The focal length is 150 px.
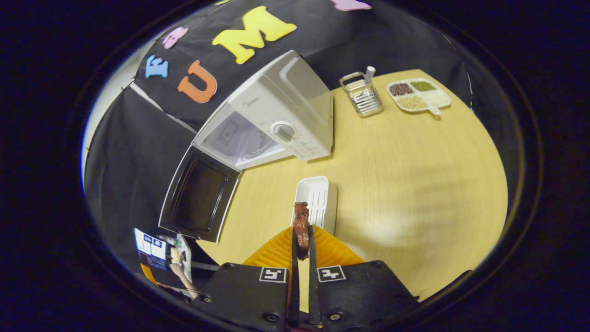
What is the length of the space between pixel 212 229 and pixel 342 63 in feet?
2.988

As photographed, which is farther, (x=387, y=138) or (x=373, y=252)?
(x=387, y=138)

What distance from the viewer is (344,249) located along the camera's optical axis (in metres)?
0.089

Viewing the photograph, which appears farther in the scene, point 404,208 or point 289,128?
point 289,128

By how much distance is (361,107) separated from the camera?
32.0 cm

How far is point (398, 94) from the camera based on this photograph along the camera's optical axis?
0.924 feet

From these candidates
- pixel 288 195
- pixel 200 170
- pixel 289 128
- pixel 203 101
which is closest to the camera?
pixel 289 128

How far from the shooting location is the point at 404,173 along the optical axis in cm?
21.2

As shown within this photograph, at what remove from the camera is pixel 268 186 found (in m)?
0.434

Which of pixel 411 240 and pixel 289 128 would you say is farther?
pixel 289 128

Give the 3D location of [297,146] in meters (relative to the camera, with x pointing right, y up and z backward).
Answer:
(-0.001, 0.055, -0.310)

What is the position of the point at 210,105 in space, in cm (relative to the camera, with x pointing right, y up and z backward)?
(-51.2, 42.5, -67.7)

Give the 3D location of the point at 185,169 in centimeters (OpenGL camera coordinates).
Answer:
(-40.1, -0.1, -41.1)

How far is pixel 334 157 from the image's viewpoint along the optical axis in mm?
334

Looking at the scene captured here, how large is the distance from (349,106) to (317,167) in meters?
0.244

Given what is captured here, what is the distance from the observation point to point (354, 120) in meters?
0.356

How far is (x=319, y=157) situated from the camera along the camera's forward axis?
0.337 m

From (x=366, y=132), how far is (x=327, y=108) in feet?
0.429

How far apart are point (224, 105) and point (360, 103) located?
317mm

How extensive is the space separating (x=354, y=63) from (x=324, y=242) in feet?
2.205

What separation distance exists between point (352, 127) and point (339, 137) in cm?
4.6

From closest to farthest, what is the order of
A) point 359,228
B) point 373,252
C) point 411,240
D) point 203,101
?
point 411,240, point 373,252, point 359,228, point 203,101

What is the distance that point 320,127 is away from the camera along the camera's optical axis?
0.300 meters
